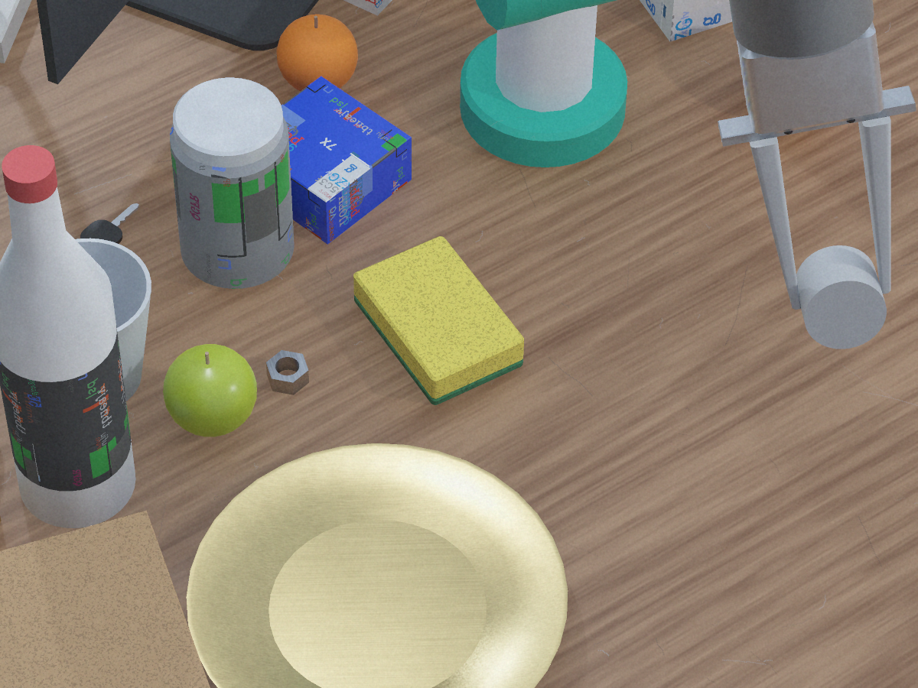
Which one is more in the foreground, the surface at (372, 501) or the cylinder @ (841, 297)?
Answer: cylinder @ (841, 297)
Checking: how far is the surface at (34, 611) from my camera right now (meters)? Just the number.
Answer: 1.66
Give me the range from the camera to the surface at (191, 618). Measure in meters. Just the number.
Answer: 1.72
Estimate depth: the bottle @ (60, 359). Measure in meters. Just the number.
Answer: 1.66
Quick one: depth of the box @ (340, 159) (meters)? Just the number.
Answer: 1.94
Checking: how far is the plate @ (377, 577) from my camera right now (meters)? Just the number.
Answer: 1.76
